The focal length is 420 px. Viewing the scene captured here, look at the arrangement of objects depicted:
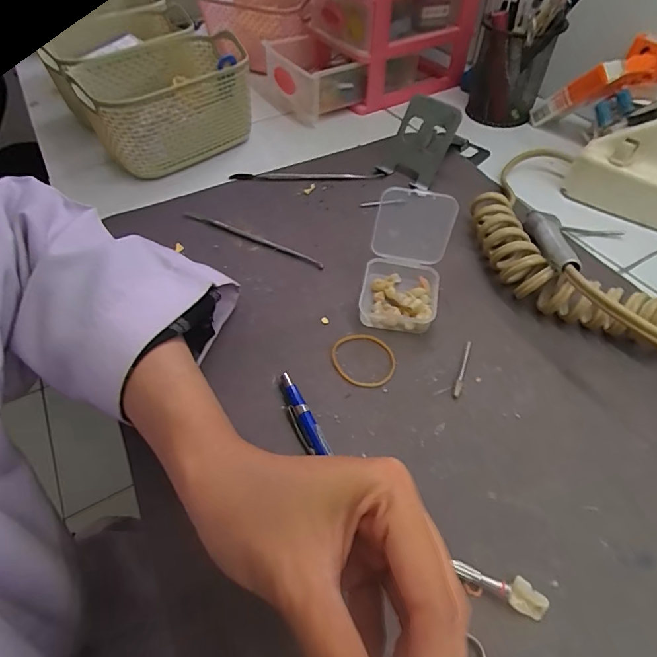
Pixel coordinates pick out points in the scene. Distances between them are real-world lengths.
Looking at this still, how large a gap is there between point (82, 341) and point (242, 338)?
0.111 meters

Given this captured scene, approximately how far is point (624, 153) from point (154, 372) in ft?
1.376

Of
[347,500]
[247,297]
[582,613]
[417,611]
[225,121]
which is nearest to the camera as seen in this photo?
[417,611]

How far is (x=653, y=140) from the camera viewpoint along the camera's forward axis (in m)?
0.367

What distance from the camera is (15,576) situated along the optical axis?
244 millimetres

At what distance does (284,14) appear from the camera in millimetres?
522

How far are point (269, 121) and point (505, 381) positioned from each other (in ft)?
1.348

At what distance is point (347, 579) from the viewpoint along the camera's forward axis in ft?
0.569

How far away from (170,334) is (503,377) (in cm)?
21.6

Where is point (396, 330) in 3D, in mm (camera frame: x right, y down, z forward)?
(50, 2, 311)

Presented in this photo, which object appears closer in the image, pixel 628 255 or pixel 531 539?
pixel 531 539

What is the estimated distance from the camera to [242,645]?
0.646ft

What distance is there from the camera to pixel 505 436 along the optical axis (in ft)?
0.858

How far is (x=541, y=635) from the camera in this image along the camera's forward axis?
19.9 centimetres

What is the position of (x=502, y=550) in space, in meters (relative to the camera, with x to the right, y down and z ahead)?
(0.092, 0.118, 0.223)

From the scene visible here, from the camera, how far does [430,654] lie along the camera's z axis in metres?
0.123

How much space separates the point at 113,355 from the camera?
214 mm

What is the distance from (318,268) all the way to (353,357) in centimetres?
9.2

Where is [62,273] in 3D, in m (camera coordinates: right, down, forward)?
(-0.151, -0.031, 0.239)

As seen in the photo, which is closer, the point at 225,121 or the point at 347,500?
the point at 347,500

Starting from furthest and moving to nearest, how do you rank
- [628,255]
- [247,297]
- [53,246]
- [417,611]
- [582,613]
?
[628,255]
[247,297]
[53,246]
[582,613]
[417,611]

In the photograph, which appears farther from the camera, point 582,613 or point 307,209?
point 307,209

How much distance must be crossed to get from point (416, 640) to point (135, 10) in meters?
0.657
